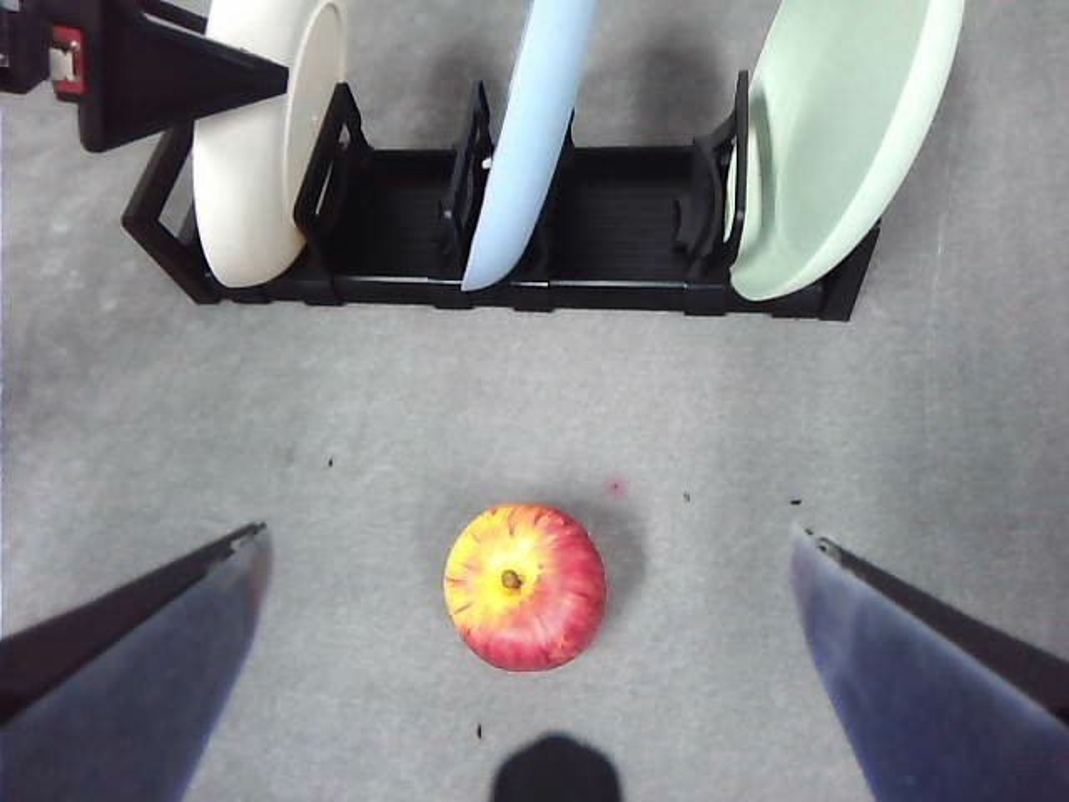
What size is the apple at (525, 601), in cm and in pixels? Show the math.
True size ≈ 6.8 cm
Edges: (525, 505), (525, 670)
Apparent size = 670 - 505 = 165 px
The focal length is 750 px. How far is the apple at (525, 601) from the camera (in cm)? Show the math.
Depth = focal length × true size / apparent size = 750 × 6.8 / 165 = 30.9 cm
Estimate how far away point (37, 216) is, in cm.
54.2
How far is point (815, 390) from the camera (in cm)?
40.1
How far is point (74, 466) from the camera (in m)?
0.44
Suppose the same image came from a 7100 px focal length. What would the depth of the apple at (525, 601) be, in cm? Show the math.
Depth = focal length × true size / apparent size = 7100 × 6.8 / 165 = 292.6 cm
